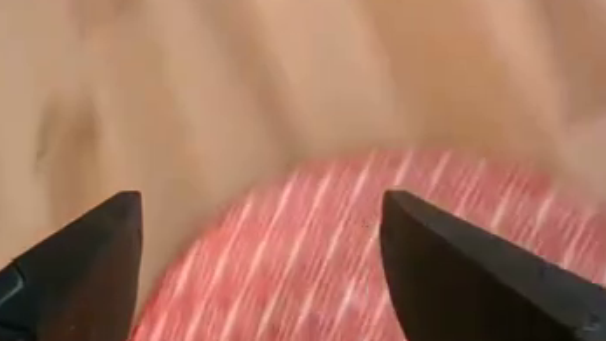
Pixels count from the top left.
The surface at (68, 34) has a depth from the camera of 286 mm.
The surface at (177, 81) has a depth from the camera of 266 mm.
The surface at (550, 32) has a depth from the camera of 236 mm.
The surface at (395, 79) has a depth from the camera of 244 mm.
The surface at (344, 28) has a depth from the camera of 254 mm.
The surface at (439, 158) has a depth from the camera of 234 mm.
